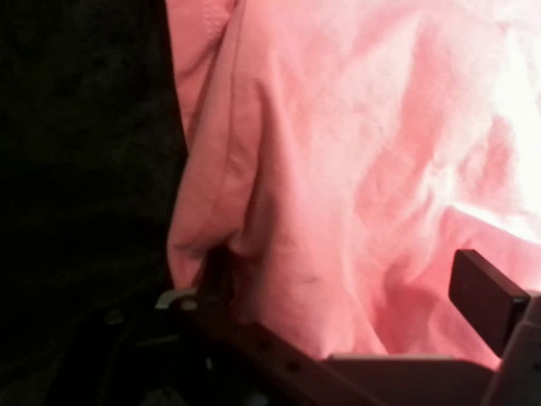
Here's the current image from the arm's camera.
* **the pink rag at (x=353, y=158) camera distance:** 16 centimetres
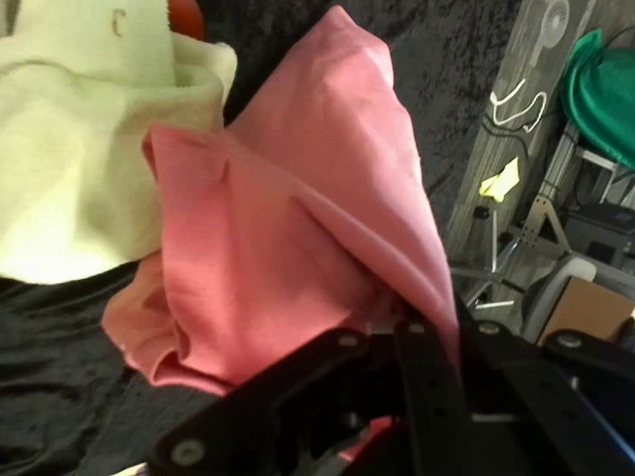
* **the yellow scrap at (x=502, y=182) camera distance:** 265 centimetres
